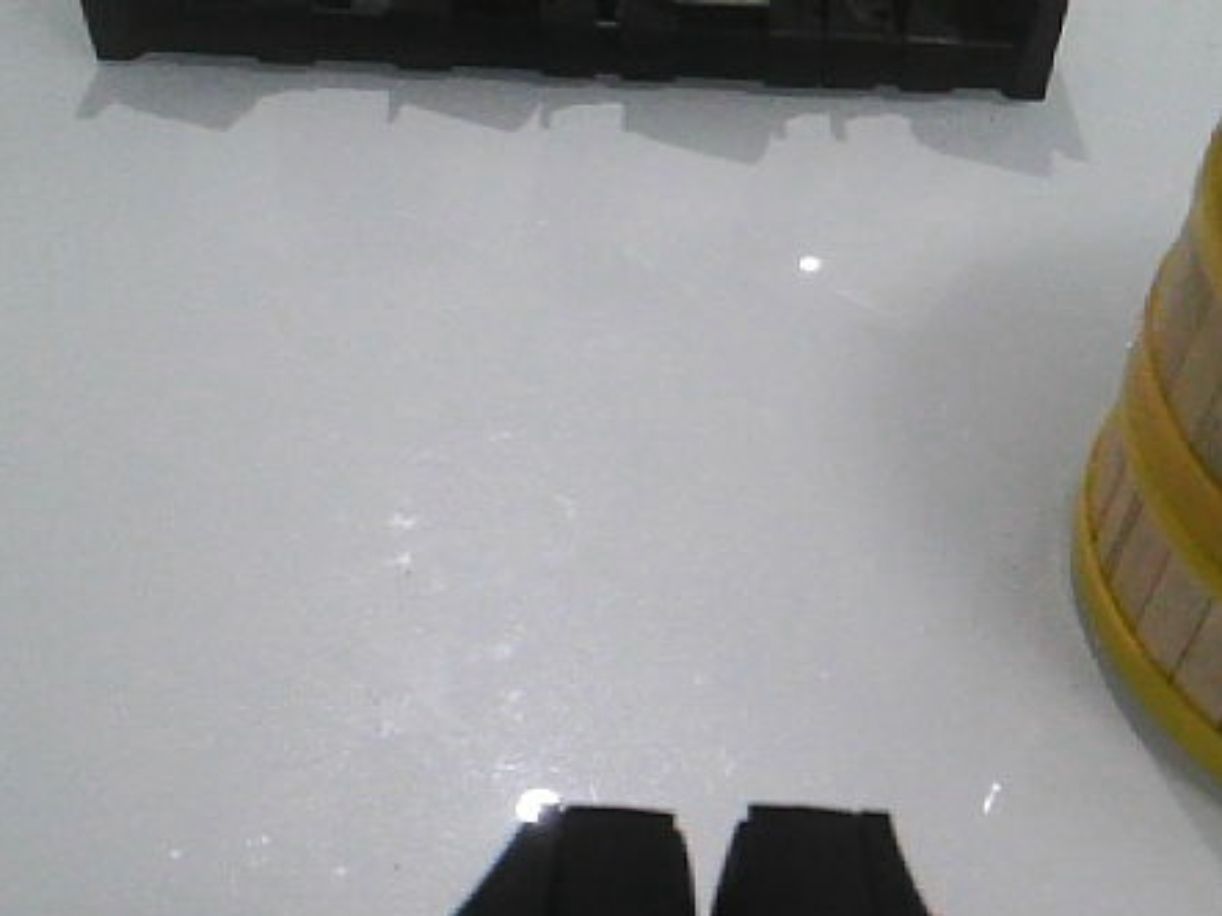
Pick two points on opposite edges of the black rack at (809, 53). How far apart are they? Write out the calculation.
Real size ≈ 39.9 cm
Opposite edges: (97, 49), (1055, 49)
Apparent size = 1055 - 97 = 958 px
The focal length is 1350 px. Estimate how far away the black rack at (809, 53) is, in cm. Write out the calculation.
Distance = focal length · real size / apparent size = 1350 · 39.9 / 958 = 56.2 cm
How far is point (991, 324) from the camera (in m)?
0.491
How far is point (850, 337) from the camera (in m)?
0.483
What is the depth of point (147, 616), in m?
0.385
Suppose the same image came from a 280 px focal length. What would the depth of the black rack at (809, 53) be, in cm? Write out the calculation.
Distance = focal length · real size / apparent size = 280 · 39.9 / 958 = 11.7 cm
